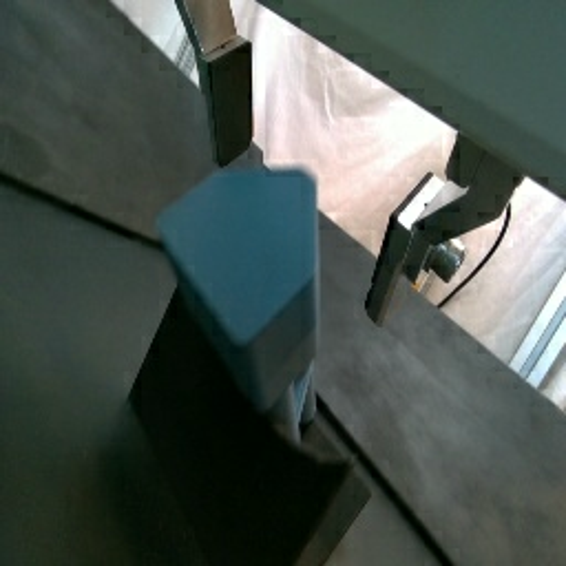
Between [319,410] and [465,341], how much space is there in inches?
7.82

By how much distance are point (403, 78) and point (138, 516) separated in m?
0.165

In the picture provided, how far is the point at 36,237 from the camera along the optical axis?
10.71 inches

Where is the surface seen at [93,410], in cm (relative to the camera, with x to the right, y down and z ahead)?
(-9.7, 5.0, 18.3)

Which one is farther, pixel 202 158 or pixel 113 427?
pixel 202 158

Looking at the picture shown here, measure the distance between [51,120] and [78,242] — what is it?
102mm

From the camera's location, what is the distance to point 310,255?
0.400ft

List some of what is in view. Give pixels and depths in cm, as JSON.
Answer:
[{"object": "fixture", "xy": [222, 454], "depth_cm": 16.7}]

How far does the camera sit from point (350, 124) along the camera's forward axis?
2.335 ft

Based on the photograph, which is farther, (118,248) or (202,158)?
(202,158)

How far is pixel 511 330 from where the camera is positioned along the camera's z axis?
1.620 feet

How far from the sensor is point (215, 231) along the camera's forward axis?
0.133 meters

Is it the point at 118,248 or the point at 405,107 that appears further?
the point at 405,107

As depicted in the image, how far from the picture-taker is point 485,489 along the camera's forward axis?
330mm

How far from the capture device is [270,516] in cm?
14.9

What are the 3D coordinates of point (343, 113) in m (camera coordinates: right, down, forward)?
(0.142, -0.270, 0.725)

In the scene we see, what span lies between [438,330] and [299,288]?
1.246 feet

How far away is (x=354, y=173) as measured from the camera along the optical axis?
674mm
